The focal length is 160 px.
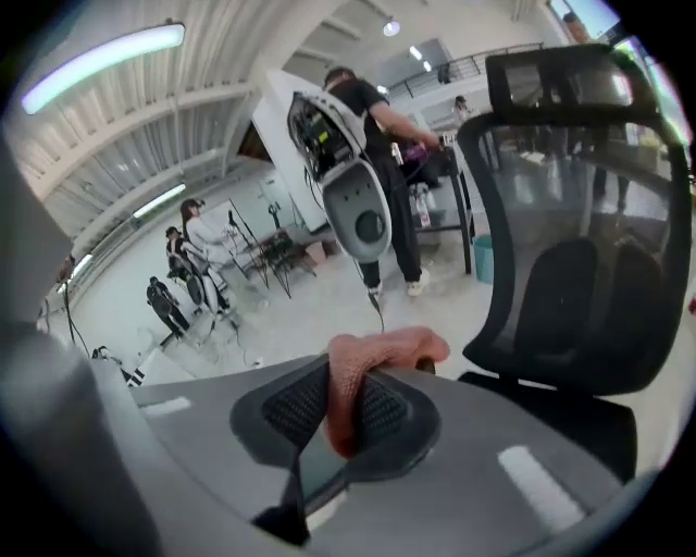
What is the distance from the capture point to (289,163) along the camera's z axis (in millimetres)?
2383

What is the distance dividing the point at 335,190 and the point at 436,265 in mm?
1075

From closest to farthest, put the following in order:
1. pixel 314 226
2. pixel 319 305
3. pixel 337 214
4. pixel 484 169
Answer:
pixel 484 169
pixel 337 214
pixel 319 305
pixel 314 226

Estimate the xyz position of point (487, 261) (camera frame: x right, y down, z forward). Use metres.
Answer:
(0.885, -0.089, 0.859)

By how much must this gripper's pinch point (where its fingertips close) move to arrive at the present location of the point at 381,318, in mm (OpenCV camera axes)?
(253, 255, 1060)

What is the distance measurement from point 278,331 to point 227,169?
174.00 inches

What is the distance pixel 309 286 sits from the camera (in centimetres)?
202.4

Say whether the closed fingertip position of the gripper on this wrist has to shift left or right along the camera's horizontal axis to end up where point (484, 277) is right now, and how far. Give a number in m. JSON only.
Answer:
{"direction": "right", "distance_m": 0.958}

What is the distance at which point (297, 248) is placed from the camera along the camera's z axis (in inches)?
116.01

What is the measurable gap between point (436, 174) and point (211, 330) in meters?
3.472

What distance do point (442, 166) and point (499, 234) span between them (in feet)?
2.521

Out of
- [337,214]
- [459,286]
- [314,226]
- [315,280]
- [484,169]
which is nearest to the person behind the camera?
[484,169]

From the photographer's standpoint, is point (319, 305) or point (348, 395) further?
point (319, 305)

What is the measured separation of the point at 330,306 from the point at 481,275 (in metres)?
1.268

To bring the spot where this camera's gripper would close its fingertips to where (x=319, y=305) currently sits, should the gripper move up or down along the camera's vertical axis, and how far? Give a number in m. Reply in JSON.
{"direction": "down", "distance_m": 0.240}

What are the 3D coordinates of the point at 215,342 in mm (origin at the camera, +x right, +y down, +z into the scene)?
(-1857, 939, 1887)

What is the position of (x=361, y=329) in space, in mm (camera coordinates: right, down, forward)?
(104, 386, 1164)

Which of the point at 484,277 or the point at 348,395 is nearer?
the point at 348,395

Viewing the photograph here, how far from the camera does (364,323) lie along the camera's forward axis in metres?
1.191

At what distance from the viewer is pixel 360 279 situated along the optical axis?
170.4 centimetres

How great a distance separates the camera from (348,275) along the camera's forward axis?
1.860 m

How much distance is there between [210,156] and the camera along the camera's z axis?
2.397 meters

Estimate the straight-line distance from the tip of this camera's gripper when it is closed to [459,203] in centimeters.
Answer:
116.0

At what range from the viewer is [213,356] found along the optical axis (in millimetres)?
1628

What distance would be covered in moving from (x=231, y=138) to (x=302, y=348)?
375.7cm

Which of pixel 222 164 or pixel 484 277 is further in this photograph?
pixel 222 164

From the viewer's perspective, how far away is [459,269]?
1.196 m
